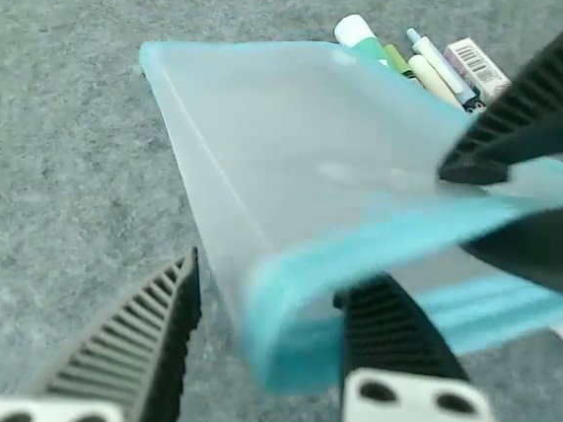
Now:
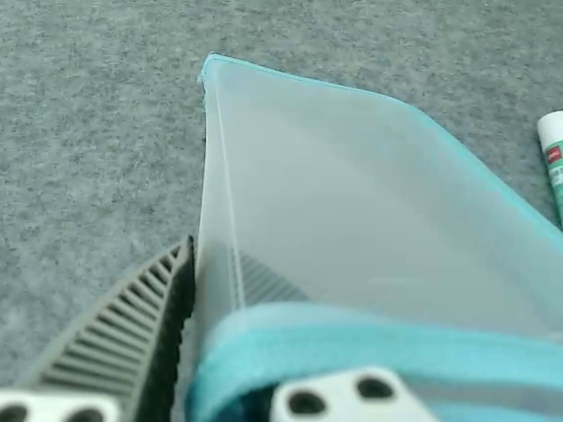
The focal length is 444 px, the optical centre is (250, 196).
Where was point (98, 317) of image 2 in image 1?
on the gripper
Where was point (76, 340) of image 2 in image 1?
on the gripper
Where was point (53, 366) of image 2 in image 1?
on the gripper
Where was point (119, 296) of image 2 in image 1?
on the gripper
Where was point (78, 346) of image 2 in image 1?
on the gripper
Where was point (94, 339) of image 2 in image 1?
on the gripper
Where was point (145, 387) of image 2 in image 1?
on the gripper
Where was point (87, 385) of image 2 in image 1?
on the gripper
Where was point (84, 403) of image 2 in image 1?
on the gripper
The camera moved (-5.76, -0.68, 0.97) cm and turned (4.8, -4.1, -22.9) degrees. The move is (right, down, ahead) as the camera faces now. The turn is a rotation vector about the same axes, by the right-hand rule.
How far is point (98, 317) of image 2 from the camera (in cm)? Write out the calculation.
In image 1: it moves with the camera, so can't triangulate
Depth ≈ 9.5 cm
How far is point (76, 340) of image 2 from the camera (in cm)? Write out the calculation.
In image 1: it moves with the camera, so can't triangulate
Depth ≈ 8.8 cm
